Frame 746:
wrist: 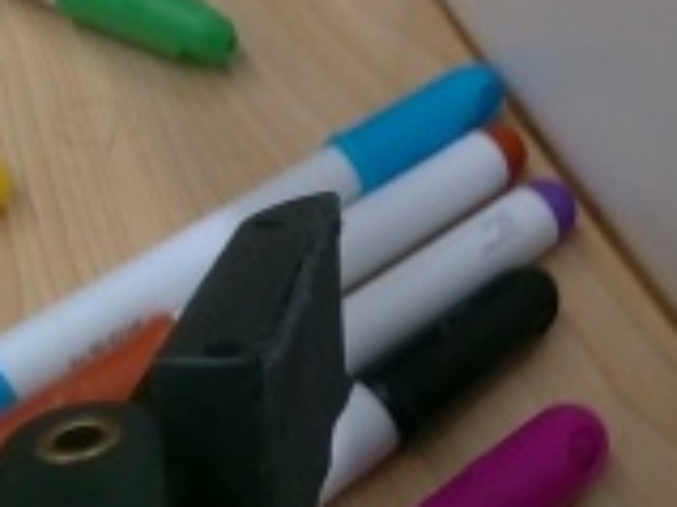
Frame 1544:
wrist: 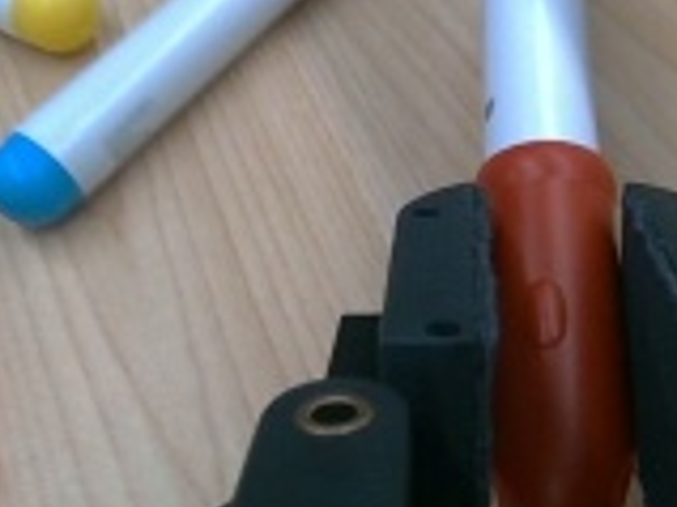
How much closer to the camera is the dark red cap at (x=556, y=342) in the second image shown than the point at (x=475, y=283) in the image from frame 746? 9.9 cm.
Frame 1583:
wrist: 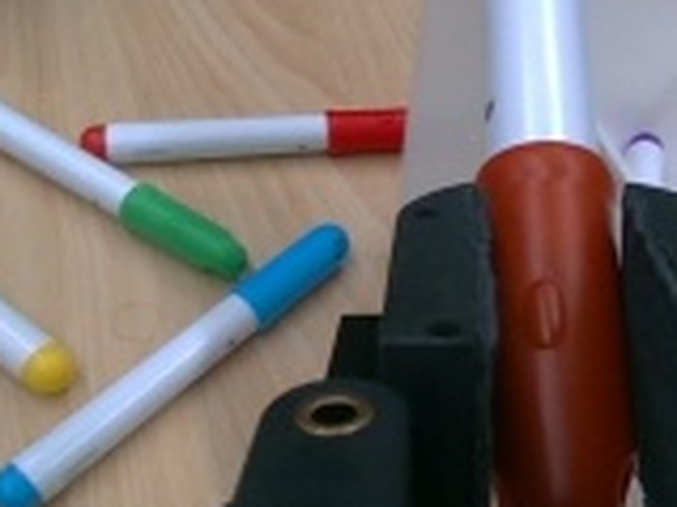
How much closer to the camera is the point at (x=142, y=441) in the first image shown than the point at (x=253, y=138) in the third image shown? 28.5 cm.
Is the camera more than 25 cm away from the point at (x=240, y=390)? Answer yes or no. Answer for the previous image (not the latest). No.
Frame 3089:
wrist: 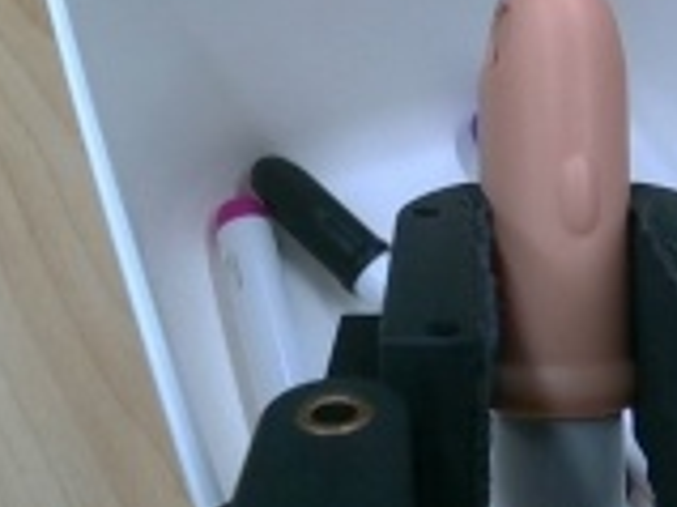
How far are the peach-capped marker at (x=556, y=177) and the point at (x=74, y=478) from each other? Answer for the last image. Approx. 18.6 cm.
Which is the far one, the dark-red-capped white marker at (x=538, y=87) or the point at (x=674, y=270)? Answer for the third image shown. The dark-red-capped white marker at (x=538, y=87).
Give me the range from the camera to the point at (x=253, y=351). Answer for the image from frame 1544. Approx. 14.3 cm.
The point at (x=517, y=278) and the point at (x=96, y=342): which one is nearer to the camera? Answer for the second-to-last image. The point at (x=517, y=278).
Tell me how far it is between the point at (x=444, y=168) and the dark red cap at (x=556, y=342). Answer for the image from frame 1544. Approx. 7.0 cm.
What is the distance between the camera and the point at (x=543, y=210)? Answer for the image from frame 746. Approx. 19.9 cm.
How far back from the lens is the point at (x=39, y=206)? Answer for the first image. Approx. 21.8 cm.
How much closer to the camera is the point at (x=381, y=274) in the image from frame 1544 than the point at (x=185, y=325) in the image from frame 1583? 16.9 cm.
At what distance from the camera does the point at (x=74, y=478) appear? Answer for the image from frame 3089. Approx. 24.7 cm.
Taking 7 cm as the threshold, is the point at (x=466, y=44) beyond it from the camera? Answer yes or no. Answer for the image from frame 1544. Yes.
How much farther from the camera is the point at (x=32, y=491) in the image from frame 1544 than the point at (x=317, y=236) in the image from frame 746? 4.5 cm.
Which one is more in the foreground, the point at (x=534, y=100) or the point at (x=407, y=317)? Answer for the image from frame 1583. The point at (x=407, y=317).
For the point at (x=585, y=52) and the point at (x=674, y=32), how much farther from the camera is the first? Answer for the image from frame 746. Approx. 3.0 cm.
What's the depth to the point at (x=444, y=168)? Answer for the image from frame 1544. Approx. 15.7 cm.
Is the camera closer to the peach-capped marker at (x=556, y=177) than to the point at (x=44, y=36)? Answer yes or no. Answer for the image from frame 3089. Yes.
